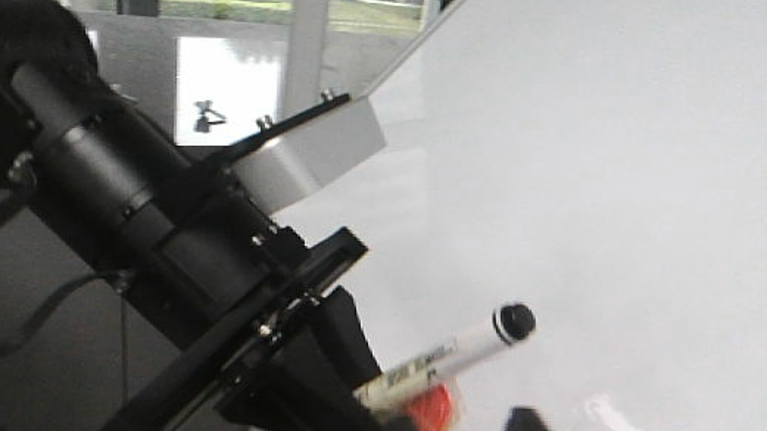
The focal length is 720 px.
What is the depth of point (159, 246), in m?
0.279
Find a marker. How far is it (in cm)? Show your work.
Location: (511, 324)
Opposite edges: (367, 405), (531, 312)
Apparent size = √((531 − 367)² + (405 − 312)²) = 189 px
Real size ≈ 8.1 cm
Depth = focal length × real size / apparent size = 720 × 8.1 / 189 = 30.9 cm
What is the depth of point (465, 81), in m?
0.724
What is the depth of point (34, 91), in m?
0.275
